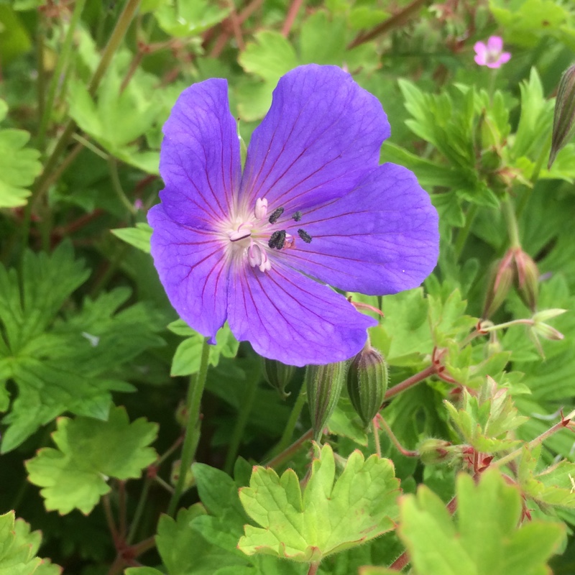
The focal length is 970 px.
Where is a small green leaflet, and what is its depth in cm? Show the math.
Location: (320, 507)
Endpoints: (245, 526), (397, 489)
Size in pixels = sqrt((397 - 245)^2 + (526 - 489)^2) = 156 px
Actual size ≈ 2.4 cm
Distance from the camera = focal length * actual size / size in pixels = 970 * 2.4 / 156 = 14.9 cm
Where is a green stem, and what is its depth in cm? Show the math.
Location: (190, 425)
Endpoints: (172, 516), (206, 339)
Size in pixels = sqrt((206 - 172)^2 + (516 - 339)^2) = 180 px
Actual size ≈ 3.1 cm
Distance from the camera = focal length * actual size / size in pixels = 970 * 3.1 / 180 = 16.7 cm
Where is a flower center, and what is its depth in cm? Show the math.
Location: (260, 235)
Endpoints: (226, 244), (303, 230)
Size in pixels = sqrt((303 - 226)^2 + (244 - 230)^2) = 78 px
Actual size ≈ 1.4 cm
Distance from the camera = focal length * actual size / size in pixels = 970 * 1.4 / 78 = 17.4 cm
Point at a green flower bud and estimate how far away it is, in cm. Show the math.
Location: (367, 383)
Endpoints: (366, 426), (369, 344)
Size in pixels = sqrt((369 - 366)^2 + (426 - 344)^2) = 82 px
Actual size ≈ 1.4 cm
Distance from the camera = focal length * actual size / size in pixels = 970 * 1.4 / 82 = 16.6 cm
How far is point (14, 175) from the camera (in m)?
0.186
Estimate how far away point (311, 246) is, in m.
0.172
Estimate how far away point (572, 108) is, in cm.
17.9
